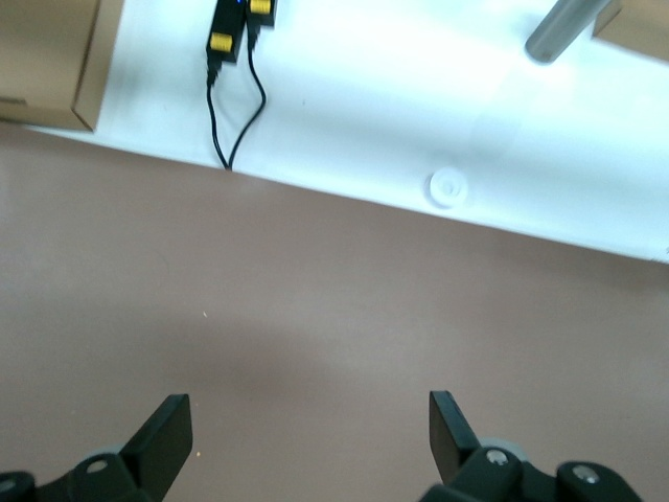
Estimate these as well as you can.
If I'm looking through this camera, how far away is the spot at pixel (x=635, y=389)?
The spot at pixel (x=635, y=389) sits about 0.590 m away.
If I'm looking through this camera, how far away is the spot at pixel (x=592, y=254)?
The spot at pixel (x=592, y=254) sits about 0.627 m away.
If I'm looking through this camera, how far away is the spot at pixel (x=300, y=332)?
The spot at pixel (x=300, y=332) sits about 0.566 m away.
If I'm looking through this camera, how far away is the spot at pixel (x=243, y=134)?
The spot at pixel (x=243, y=134) sits about 0.619 m away.
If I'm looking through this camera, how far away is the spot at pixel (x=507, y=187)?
The spot at pixel (x=507, y=187) sits about 0.641 m away.
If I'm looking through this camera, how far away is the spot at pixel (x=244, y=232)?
The spot at pixel (x=244, y=232) sits about 0.588 m away.
